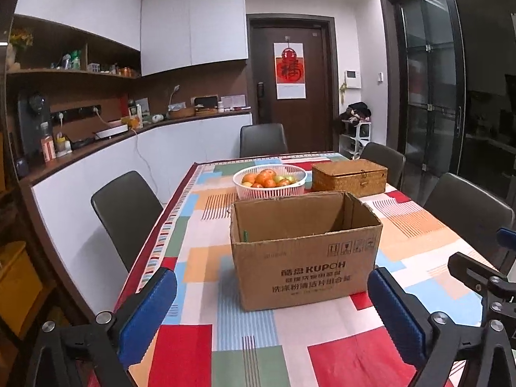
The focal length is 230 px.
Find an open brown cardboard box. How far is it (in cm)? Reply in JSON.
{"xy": [305, 249], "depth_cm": 32.0}
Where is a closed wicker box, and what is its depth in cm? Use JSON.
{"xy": [348, 177], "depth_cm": 72.0}
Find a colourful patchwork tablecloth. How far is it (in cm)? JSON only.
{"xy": [252, 355], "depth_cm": 29.4}
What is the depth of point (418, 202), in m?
1.794
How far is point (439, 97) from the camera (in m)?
1.266
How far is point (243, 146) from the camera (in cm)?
182.7
